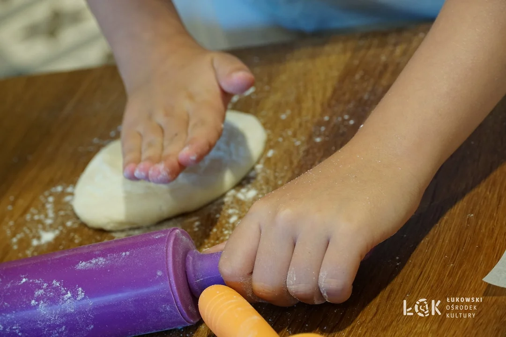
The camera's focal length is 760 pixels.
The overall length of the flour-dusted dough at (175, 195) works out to 4.7 in.
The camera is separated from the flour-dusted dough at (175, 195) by 17.6 in.
